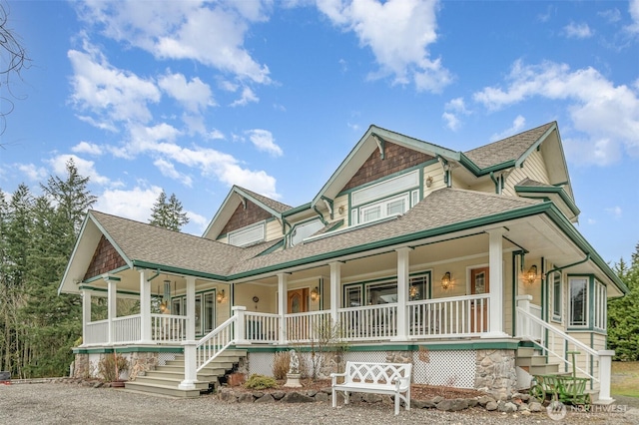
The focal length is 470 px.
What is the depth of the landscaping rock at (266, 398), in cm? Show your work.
Edge pixels: (255, 400), (274, 399)
Actual size ≈ 38.5 cm
Apparent size = √((274 − 255)² + (400 − 399)²) = 19 px
Distance = focal length × actual size / apparent size = 470 × 38.5 / 19 = 952.4 cm
